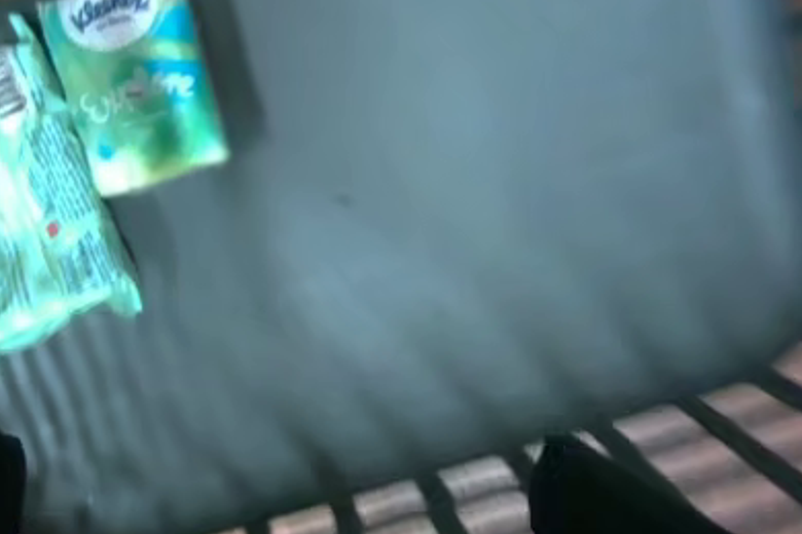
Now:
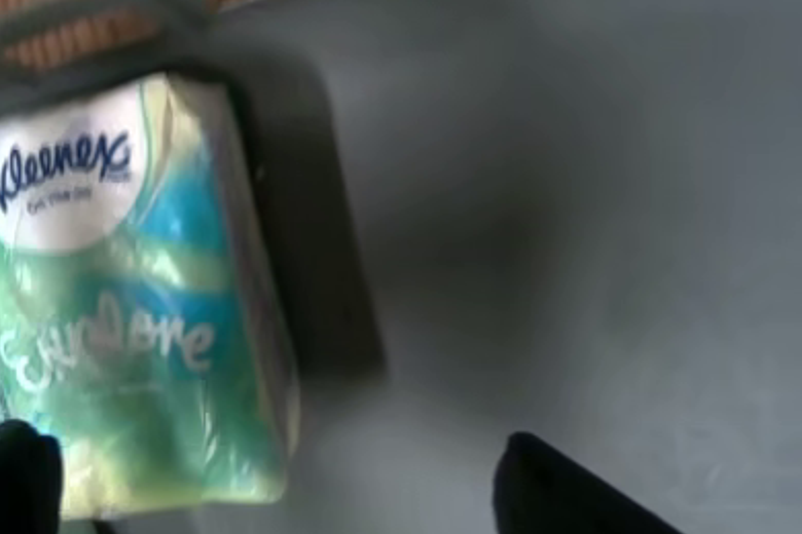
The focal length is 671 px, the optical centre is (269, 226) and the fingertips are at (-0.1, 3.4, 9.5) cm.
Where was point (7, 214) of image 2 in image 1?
[84, 33]
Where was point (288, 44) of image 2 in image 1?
out of view
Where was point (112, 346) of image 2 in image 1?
[142, 92]
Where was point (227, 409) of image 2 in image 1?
[201, 114]
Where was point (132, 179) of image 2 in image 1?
[151, 11]
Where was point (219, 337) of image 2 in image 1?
[196, 80]
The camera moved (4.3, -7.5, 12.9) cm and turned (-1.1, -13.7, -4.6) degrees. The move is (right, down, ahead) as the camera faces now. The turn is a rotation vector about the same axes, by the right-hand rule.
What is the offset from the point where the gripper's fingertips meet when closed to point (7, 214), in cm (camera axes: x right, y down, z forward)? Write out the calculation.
Match in image 1: (84, 33)
Lens distortion: small
Without the rotation = (84, 33) rotated by (1.1, 13.7, 4.6) degrees = (264, 18)
Parallax in x = 264 − 7 = 257 px
Pixels from centre = 264 − 269 = -5 px
Depth = (focal length × move right − pixels from centre × move ahead) ÷ parallax = (671 × 4.3 − (-5) × 12.9) ÷ 257 = (2885.3 − (-64.5)) ÷ 257 = 2949.8 ÷ 257 = 11.5 cm
Right of the camera = (x − centre x) × depth ÷ focal length = (7 − 269) × 11.5 ÷ 671 = -4.5 cm
Down from the camera = (y − centre y) × depth ÷ focal length = (214 − 226) × 11.5 ÷ 671 = -0.2 cm
From the fingertips = (right, down, depth) − fingertips = (-4.5, -0.2, 11.5) − (-0.1, 3.4, 9.5) = (-4.4, -3.6, 2.0) cm
Is that point where the fingertips would close? no
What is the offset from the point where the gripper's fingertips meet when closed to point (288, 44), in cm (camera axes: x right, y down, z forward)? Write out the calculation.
Match in image 1: out of view, so can't triangulate
Depth by eye ≈ 12.3 cm
Right of the camera = (x − centre x) × depth ÷ focal length = (288 − 269) × 12.3 ÷ 671 = 0.3 cm
Down from the camera = (y − centre y) × depth ÷ focal length = (44 − 226) × 12.3 ÷ 671 = -3.3 cm
From the fingertips = (right, down, depth) − fingertips = (0.3, -3.3, 12.3) − (-0.1, 3.4, 9.5) = (0.4, -6.7, 2.8) cm
Is that point where the fingertips would close? no
